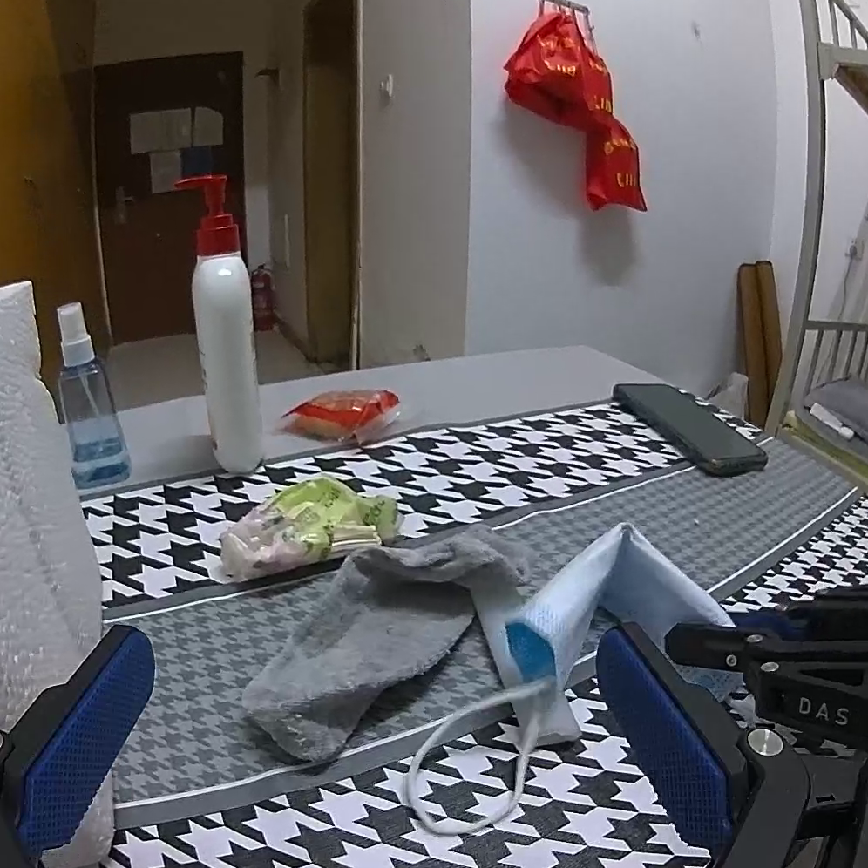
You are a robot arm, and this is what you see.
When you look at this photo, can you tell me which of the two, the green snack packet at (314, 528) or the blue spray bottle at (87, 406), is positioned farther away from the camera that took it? The blue spray bottle
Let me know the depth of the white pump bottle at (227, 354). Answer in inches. Approx. 12.7 inches
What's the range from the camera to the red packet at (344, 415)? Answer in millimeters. Approx. 400 millimeters
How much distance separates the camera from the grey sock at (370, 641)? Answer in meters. Approx. 0.225 meters
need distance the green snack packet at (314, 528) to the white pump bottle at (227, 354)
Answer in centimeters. Approx. 13.1 centimeters
